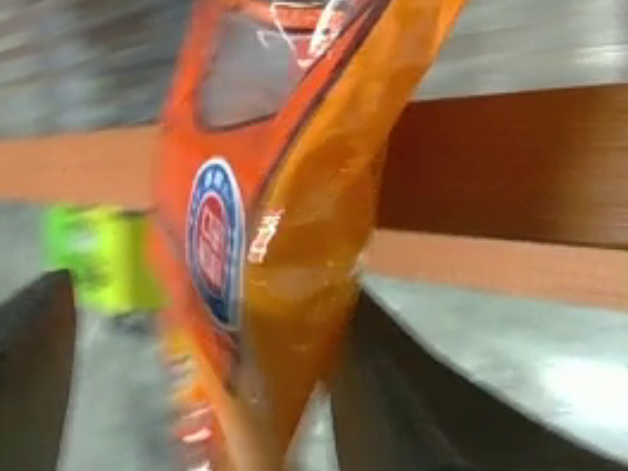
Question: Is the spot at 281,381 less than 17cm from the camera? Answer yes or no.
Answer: Yes

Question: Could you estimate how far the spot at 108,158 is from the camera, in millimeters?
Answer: Maybe 230mm.

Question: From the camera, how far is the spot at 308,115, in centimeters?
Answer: Maybe 10.7cm.

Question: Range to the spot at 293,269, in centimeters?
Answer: Depth: 11.3cm.

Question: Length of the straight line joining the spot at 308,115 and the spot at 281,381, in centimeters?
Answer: Approximately 3.5cm.

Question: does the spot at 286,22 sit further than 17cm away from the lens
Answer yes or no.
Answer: No

